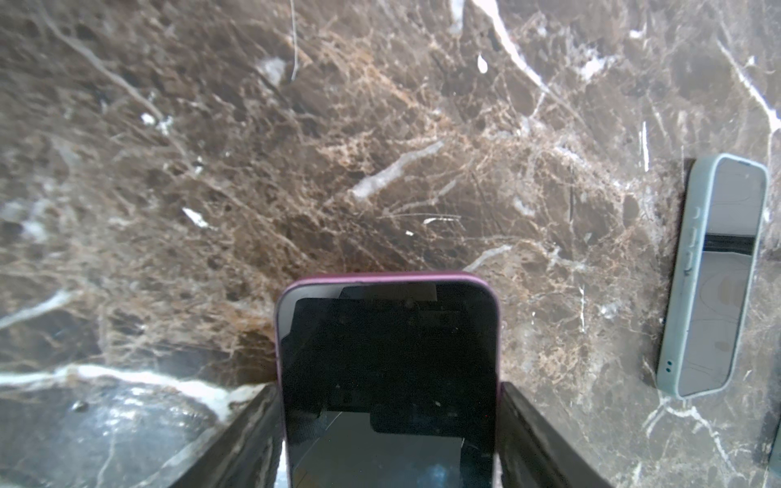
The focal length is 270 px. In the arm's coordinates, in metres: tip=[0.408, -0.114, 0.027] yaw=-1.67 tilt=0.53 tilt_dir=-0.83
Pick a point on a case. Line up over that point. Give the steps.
Case: pixel (703, 171)
Spot straight below the gripper: (385, 401)
Error right in the image ≈ 0.211 m
Error up in the image ≈ 0.086 m
Image right, in the arm's axes = (cos(yaw), sin(yaw)) = (cos(-1.67), sin(-1.67)) = (-0.099, -0.995)
Image up, in the arm's axes = (-sin(yaw), cos(yaw)) = (0.995, -0.099)
Move = error right · image right + error up · image up = 0.211 · (-0.099, -0.995) + 0.086 · (0.995, -0.099) = (0.065, -0.218) m
Goal = tip + move = (0.408, -0.114) + (0.065, -0.218) = (0.473, -0.332) m
Length of the move = √(0.065² + (-0.218)²) = 0.227 m
Lined up before the move (within 0.02 m)? 0.227 ≥ 0.02, so no
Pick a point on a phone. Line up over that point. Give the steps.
Phone: pixel (389, 343)
Spot straight below the gripper: (385, 401)
Error right in the image ≈ 0.000 m
Error up in the image ≈ 0.020 m
Image right, in the arm's axes = (cos(yaw), sin(yaw)) = (cos(-1.67), sin(-1.67)) = (-0.099, -0.995)
Image up, in the arm's axes = (-sin(yaw), cos(yaw)) = (0.995, -0.099)
Move = error right · image right + error up · image up = 0.000 · (-0.099, -0.995) + 0.020 · (0.995, -0.099) = (0.020, -0.002) m
Goal = tip + move = (0.408, -0.114) + (0.020, -0.002) = (0.428, -0.116) m
Length of the move = √(0.020² + (-0.002)²) = 0.02010 m
Lined up before the move (within 0.02 m)? 0.02010 ≥ 0.02, so no
